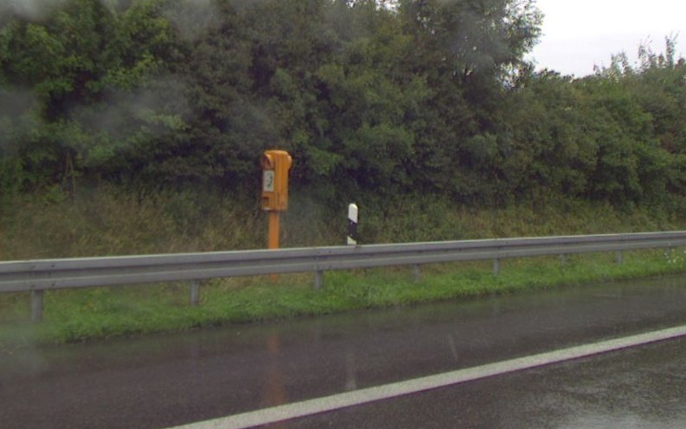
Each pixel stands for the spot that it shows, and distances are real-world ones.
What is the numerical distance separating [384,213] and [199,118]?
4.87 m

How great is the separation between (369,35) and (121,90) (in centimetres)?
505

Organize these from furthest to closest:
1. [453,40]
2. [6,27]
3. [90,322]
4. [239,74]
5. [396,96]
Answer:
[453,40] > [396,96] > [239,74] > [6,27] > [90,322]

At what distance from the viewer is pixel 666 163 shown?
78.4 ft

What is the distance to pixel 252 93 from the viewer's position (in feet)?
51.9

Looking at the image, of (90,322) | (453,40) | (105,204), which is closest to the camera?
(90,322)

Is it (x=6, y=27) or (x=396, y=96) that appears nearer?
(x=6, y=27)

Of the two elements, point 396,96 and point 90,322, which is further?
point 396,96

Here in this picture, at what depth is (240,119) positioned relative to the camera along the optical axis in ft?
49.8

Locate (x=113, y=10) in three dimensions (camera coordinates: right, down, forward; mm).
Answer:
(-3753, -3200, 13696)

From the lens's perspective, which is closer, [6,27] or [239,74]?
[6,27]

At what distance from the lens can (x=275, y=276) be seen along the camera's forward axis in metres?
12.3

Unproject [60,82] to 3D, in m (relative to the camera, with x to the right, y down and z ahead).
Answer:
(-4.46, -2.01, 13.20)

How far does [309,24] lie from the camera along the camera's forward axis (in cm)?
1604

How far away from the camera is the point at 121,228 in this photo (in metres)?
13.8

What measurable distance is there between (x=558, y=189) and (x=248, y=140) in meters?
9.55

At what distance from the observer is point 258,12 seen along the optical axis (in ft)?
53.4

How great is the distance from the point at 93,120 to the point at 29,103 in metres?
1.13

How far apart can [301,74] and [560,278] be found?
620cm

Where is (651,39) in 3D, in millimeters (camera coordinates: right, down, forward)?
(10340, -5683, 29259)

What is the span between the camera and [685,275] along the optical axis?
1768cm

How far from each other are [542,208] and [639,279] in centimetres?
540

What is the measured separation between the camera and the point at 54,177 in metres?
14.1
